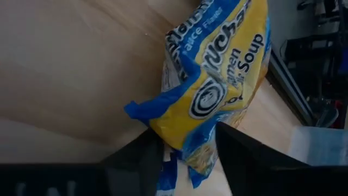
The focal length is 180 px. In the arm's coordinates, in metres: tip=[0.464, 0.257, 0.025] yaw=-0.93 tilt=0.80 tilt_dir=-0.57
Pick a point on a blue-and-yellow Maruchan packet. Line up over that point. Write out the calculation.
Blue-and-yellow Maruchan packet: pixel (212, 92)
Where the gripper would land: (191, 130)
Gap right in the picture ~ -0.014 m (as if seen from straight overhead; perspective puts the point's pixel right of the landing spot)
Gap up in the picture ~ 0.024 m
Picture right, in the arm's axes = (cos(yaw), sin(yaw)) = (cos(-0.93), sin(-0.93)) = (0.598, -0.802)
Picture up, in the arm's axes = (-sin(yaw), cos(yaw)) = (0.802, 0.598)
Move = gap right * picture right + gap up * picture up = -0.014 * (0.598, -0.802) + 0.024 * (0.802, 0.598) = (0.011, 0.026) m
New position = tip + move = (0.464, 0.257) + (0.011, 0.026) = (0.475, 0.283) m
Length of the move = sqrt(0.011**2 + 0.026**2) = 0.028 m
Already lined up (within 0.02 m)? 0.028 >= 0.02, so no
